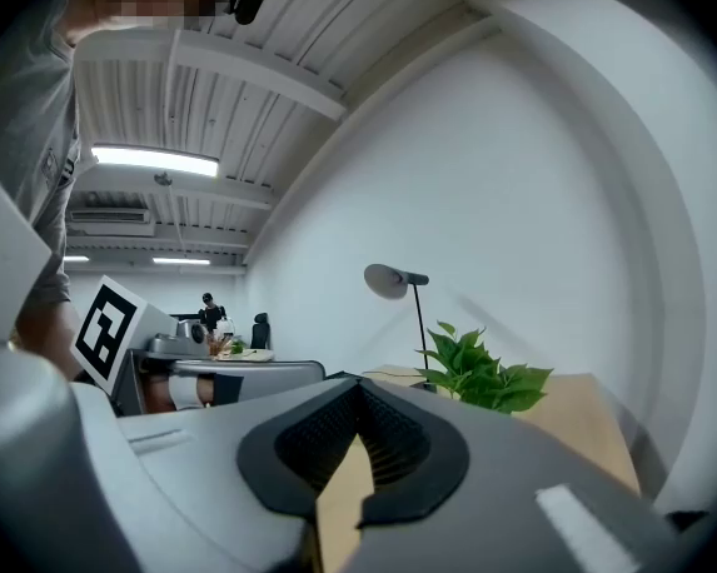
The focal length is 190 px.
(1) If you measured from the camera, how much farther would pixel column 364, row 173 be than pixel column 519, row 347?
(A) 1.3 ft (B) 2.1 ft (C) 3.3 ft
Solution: (B) 2.1 ft
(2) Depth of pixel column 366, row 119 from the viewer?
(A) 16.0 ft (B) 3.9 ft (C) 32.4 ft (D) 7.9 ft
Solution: (B) 3.9 ft
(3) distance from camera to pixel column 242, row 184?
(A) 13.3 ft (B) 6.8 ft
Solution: (B) 6.8 ft
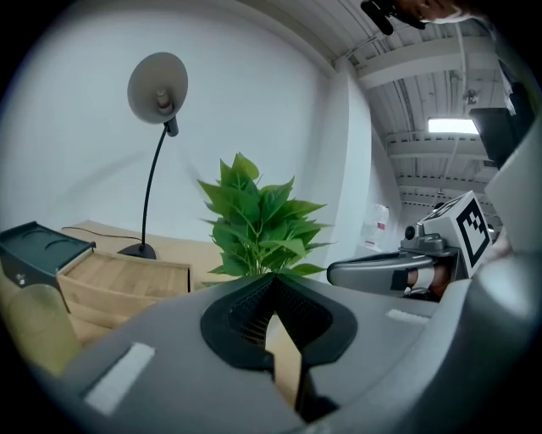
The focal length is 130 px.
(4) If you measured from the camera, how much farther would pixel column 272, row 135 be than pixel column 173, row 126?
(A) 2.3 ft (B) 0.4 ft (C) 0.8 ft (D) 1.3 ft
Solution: (D) 1.3 ft
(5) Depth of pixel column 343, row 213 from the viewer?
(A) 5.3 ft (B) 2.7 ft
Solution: (B) 2.7 ft
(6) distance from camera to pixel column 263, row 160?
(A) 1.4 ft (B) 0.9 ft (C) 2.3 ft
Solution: (C) 2.3 ft
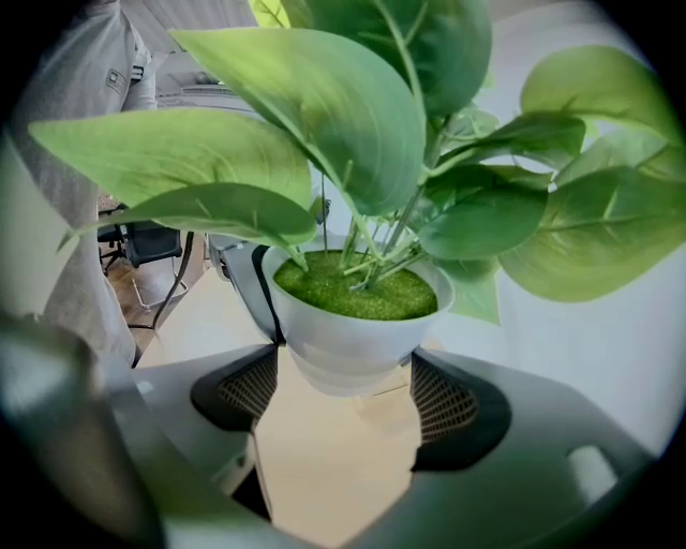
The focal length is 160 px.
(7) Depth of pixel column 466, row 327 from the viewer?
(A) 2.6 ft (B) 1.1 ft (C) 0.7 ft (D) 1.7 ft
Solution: (D) 1.7 ft
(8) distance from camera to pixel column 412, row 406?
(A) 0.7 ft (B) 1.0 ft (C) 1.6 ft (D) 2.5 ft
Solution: (B) 1.0 ft
